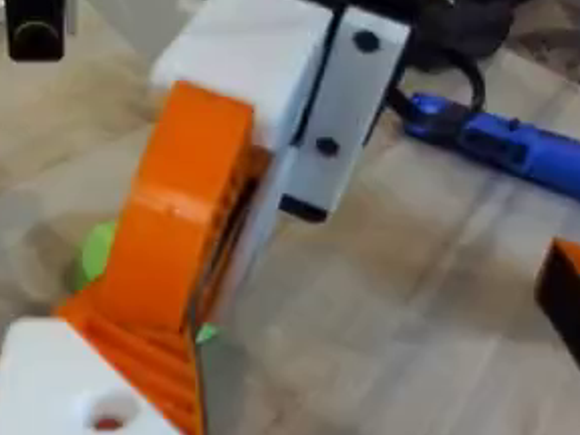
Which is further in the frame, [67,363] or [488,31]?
[488,31]

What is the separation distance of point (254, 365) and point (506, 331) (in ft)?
0.601

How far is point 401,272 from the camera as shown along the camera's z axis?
500 millimetres

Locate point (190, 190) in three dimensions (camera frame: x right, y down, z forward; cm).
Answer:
(-2.0, -0.5, 14.3)

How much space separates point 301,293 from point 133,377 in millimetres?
330

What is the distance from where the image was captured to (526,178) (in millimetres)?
676

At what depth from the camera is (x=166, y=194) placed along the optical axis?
0.463 feet

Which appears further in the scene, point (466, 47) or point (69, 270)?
point (466, 47)

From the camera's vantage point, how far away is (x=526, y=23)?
160.0 cm

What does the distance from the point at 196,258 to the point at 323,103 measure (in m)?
0.093

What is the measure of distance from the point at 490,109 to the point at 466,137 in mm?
146

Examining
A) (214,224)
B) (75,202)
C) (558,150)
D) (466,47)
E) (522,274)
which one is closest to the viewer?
(214,224)

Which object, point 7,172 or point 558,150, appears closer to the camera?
point 7,172

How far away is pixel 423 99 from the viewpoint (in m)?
0.671

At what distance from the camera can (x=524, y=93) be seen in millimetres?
858

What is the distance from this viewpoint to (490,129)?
0.656m

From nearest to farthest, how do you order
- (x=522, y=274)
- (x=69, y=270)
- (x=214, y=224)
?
1. (x=214, y=224)
2. (x=69, y=270)
3. (x=522, y=274)

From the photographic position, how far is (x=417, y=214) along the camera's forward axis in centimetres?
56.8

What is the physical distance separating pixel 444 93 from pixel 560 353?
1.218 feet

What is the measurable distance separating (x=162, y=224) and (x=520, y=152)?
566mm

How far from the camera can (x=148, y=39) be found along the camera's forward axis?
0.273 meters

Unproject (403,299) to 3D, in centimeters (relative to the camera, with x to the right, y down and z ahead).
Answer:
(7.1, 5.2, 47.7)

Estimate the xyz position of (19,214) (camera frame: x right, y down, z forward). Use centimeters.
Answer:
(-16.1, -0.2, 42.1)
